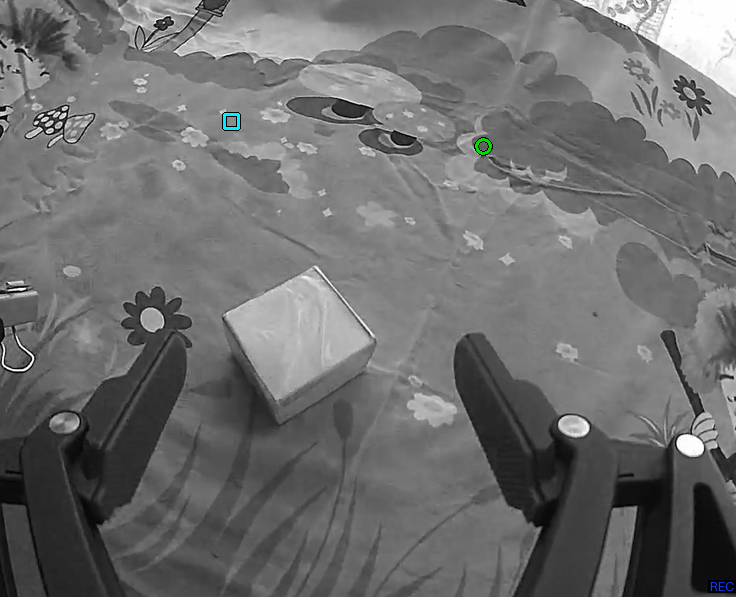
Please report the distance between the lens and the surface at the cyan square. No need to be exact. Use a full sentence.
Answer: The estimated depth of the surface at the cyan square from the camera is 0.26 m.
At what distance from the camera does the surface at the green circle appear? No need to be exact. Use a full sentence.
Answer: The camera sees the surface at the green circle at a depth of 0.27 m.
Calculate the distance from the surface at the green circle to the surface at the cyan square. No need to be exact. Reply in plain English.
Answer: Straight-line distance, the surface at the green circle to the surface at the cyan square: 0.17 m.
